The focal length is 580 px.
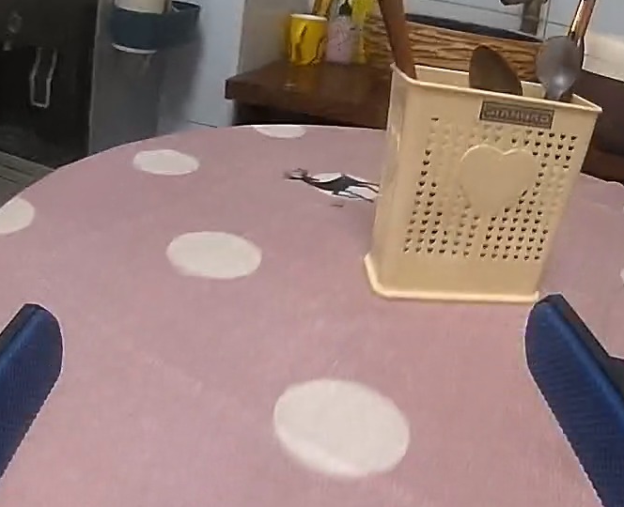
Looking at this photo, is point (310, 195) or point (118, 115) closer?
point (310, 195)

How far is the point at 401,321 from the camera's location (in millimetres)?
383

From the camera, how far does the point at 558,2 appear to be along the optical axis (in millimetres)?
1177

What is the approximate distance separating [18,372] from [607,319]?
422mm

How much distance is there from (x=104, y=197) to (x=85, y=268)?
0.12 m

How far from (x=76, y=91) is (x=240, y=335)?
684mm

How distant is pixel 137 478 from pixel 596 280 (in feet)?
1.31

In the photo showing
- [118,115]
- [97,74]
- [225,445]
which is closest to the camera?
[225,445]

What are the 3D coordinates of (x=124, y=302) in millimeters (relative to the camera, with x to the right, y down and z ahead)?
(-118, 34, 355)

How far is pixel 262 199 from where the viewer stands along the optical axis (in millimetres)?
532

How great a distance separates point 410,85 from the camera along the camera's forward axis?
336 millimetres

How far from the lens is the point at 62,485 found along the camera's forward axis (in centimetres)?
22.4

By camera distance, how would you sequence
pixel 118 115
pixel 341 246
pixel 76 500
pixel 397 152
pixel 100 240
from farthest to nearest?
pixel 118 115, pixel 341 246, pixel 100 240, pixel 397 152, pixel 76 500

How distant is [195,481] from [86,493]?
49 millimetres

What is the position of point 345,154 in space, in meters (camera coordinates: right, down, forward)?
(0.040, -0.118, 0.685)

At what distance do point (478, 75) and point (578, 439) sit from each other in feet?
1.14

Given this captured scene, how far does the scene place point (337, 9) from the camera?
125.4 centimetres

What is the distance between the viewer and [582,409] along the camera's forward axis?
90 mm

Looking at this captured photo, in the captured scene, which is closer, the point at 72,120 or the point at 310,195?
the point at 310,195

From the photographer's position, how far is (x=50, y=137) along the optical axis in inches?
36.22

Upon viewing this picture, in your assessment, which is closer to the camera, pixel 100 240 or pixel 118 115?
pixel 100 240

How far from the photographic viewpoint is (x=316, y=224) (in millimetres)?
502

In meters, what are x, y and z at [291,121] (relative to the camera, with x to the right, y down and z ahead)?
(-0.036, -0.237, 1.021)
